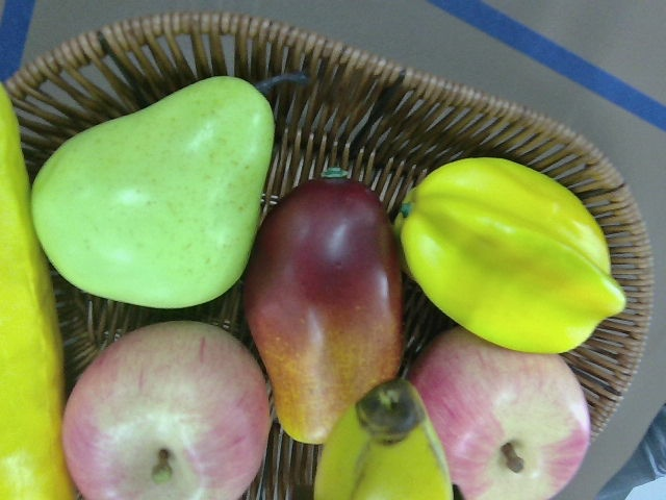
1. Based on the photo, is the green pear too wide to grip with fingers that open to 5 centimetres? True or false?
true
2. With fingers that open to 6 centimetres, is the starfruit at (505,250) too wide for the gripper to close around it? True or false?
true
3. In the frame, is the banana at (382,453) to the right or to the left of the green pear?
right
4. in the picture, is the basket at (373,117) down or up relative to the green pear?
up
